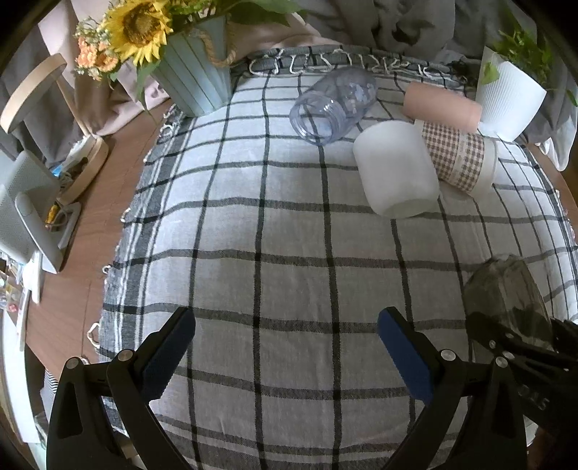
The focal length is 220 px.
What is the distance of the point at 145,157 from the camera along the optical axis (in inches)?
11.10

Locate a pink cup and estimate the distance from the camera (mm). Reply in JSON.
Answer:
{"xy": [441, 105], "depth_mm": 182}

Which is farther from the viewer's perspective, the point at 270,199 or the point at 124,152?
the point at 124,152

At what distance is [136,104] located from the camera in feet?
1.222

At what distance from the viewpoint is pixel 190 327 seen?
0.321ft

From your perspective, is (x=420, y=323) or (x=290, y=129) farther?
(x=290, y=129)

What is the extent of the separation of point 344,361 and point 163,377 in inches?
4.76

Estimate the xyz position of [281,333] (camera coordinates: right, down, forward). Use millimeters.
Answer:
(-3, 65, 155)

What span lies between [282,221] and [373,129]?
11.0 centimetres

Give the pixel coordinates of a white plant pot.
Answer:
(509, 98)

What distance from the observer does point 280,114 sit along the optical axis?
269 millimetres

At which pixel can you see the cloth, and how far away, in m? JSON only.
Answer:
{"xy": [253, 235], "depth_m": 0.192}

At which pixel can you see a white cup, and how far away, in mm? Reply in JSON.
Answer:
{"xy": [396, 174], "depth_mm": 139}

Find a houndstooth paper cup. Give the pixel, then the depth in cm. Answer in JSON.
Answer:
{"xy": [459, 159], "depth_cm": 14.8}

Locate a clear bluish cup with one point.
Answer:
[332, 105]

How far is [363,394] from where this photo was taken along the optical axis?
127mm

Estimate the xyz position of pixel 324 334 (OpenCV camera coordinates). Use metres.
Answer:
(0.028, 0.064, 0.151)

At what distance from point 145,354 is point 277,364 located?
10.5 cm

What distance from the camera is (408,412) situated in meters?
0.113

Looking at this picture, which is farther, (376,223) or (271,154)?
(271,154)

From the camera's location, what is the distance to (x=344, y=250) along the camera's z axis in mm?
176

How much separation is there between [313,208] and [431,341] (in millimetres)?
153

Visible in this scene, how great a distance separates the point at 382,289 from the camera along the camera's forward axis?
0.159 meters
